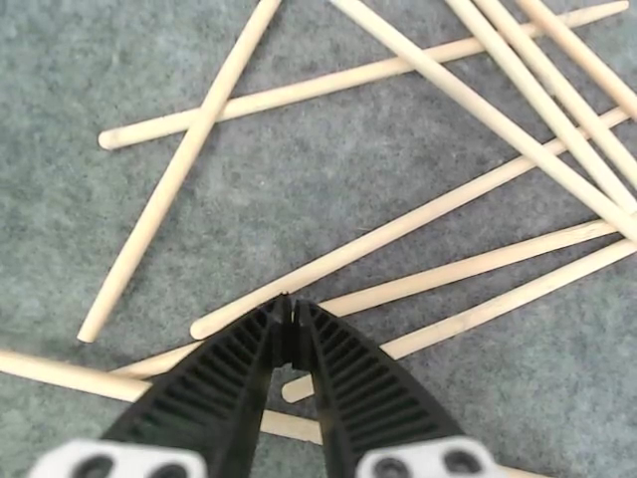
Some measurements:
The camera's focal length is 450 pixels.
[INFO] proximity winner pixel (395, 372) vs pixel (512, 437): Pixel (395, 372)
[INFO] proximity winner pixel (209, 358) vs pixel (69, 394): Pixel (209, 358)
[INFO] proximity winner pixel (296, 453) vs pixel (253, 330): Pixel (253, 330)
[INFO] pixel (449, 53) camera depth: 15.9 centimetres
